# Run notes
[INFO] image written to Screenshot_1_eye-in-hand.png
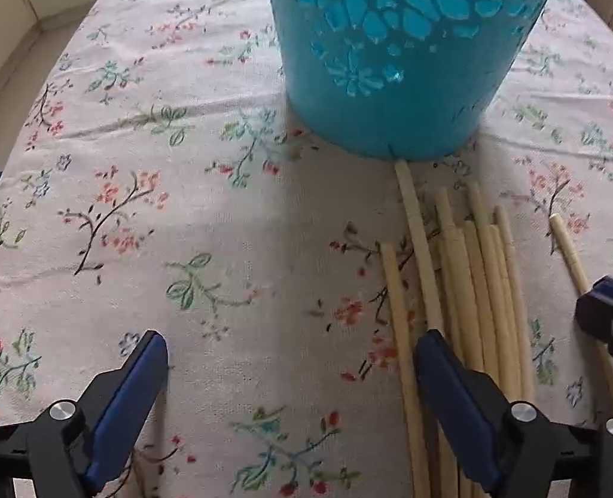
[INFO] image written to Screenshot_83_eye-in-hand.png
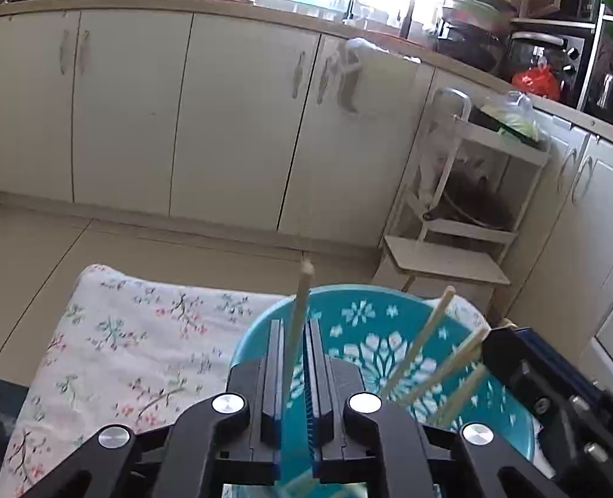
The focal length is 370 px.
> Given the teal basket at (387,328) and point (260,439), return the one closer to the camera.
point (260,439)
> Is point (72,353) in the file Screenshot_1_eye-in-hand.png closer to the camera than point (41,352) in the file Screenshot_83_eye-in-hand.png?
yes
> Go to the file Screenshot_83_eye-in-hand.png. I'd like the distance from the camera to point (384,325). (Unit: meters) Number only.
0.192
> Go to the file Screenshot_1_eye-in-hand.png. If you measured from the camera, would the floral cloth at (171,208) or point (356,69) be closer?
point (356,69)
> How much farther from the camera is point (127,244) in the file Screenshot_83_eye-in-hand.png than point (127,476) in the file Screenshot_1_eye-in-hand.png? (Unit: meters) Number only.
1.020
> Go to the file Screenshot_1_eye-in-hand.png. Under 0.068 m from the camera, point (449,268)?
no
